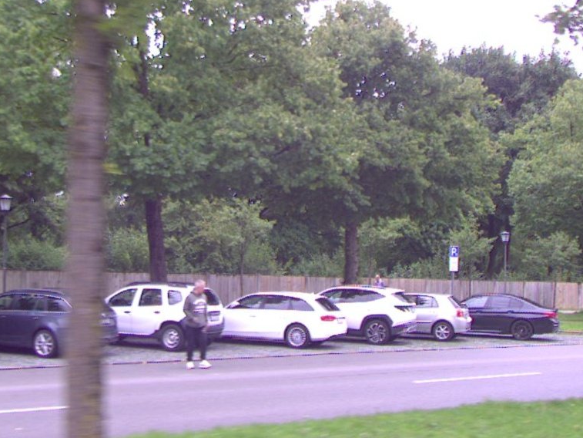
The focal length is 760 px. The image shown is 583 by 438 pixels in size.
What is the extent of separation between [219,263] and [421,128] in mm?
15272

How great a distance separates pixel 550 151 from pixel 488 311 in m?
12.2

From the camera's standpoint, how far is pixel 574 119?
3773 cm

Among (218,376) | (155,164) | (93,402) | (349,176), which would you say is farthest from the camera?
(349,176)

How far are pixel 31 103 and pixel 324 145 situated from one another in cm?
841

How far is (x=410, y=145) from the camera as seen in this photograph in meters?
24.1

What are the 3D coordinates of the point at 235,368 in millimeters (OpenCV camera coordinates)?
(-1038, 2631, 13713)

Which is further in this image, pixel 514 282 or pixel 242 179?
pixel 514 282

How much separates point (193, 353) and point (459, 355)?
5.91 m

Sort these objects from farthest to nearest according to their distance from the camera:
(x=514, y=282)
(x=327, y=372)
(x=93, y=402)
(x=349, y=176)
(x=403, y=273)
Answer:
(x=514, y=282) > (x=403, y=273) > (x=349, y=176) > (x=327, y=372) > (x=93, y=402)

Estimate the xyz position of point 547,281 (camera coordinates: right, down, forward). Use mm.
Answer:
(17418, 4202, 54178)

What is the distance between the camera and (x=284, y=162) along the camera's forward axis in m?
20.6

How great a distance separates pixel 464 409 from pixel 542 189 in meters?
30.6

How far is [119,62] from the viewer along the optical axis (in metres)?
3.96

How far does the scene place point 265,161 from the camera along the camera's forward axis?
19.6m

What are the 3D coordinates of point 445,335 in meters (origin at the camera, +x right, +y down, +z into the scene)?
(4.79, 3.52, 24.29)

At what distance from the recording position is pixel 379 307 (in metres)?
22.2

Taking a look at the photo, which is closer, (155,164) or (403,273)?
(155,164)

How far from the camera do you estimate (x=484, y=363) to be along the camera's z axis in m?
15.0

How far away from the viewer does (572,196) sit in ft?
113

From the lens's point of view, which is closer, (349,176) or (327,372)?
(327,372)

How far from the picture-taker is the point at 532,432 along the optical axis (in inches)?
251

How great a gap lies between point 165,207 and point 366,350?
23.6 meters
